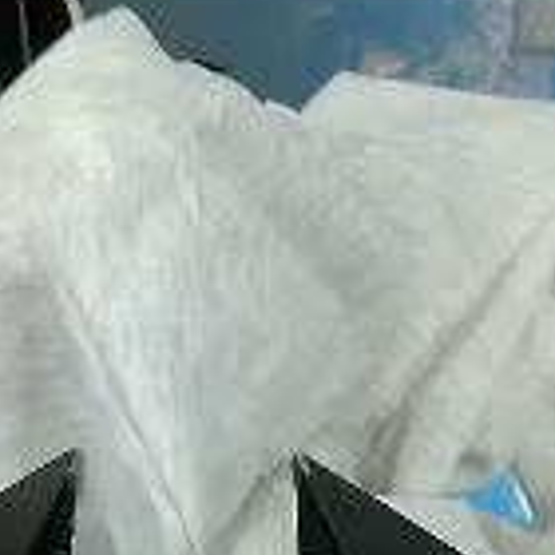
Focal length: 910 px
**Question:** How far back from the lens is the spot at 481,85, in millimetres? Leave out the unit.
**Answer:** 590

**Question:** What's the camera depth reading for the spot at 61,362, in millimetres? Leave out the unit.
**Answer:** 287

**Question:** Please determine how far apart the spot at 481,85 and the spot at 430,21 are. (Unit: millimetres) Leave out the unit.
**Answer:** 71

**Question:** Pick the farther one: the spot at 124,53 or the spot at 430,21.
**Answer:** spot at 430,21

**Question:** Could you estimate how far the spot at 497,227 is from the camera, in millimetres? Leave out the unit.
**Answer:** 444

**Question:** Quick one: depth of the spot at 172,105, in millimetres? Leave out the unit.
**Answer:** 283

